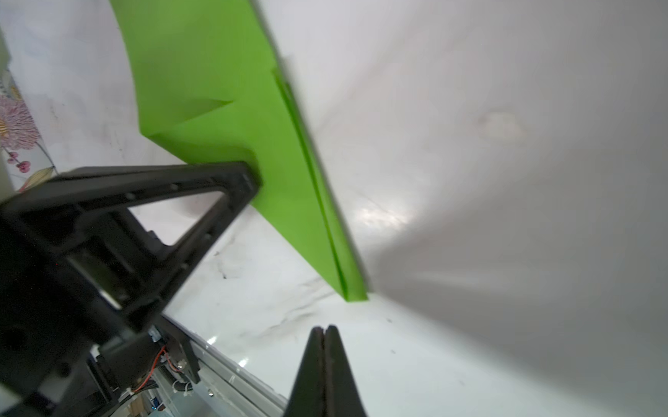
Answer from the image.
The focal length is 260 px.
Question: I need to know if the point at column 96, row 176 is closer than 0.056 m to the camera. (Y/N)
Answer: N

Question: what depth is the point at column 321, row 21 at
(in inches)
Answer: ~3.0 in

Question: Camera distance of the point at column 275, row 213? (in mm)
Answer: ~125 mm

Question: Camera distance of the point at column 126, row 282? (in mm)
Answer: ~105 mm

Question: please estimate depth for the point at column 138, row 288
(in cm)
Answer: ~10.6 cm

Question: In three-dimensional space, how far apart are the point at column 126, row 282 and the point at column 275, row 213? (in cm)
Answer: ~6.7 cm

